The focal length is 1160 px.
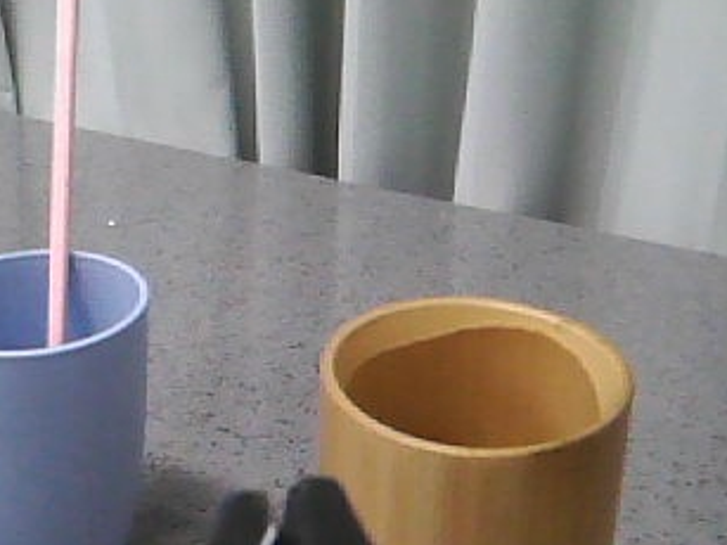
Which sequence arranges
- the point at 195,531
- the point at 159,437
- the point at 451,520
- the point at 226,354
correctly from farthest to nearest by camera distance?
the point at 226,354, the point at 159,437, the point at 195,531, the point at 451,520

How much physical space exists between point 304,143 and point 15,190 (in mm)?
204

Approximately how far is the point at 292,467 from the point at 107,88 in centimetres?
45.5

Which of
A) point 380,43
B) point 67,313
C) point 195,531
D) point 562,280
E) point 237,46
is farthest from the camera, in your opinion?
point 237,46

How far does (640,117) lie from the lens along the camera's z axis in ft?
2.343

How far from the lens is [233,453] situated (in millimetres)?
493

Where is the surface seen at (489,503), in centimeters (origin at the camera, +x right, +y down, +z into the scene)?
(2.9, 5.4, 27.6)

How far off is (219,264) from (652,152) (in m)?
0.268

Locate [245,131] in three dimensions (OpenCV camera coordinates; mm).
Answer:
(-86, -103, 844)

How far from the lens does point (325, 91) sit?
822mm

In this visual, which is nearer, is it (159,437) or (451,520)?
(451,520)

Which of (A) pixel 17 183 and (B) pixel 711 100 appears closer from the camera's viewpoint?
(B) pixel 711 100

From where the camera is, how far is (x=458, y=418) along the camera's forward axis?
355mm

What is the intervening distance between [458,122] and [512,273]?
0.163m

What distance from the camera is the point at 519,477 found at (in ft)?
0.901

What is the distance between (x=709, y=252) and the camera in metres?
0.705

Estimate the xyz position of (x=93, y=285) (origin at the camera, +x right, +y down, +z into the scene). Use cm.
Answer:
(-9.8, 0.5, 41.8)

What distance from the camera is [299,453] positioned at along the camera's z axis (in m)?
0.496

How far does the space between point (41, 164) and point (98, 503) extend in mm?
459

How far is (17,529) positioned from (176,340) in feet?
0.676

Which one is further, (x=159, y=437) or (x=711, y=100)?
(x=711, y=100)

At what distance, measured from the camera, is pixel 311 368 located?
0.562m

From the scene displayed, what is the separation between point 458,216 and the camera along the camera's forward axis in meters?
0.740
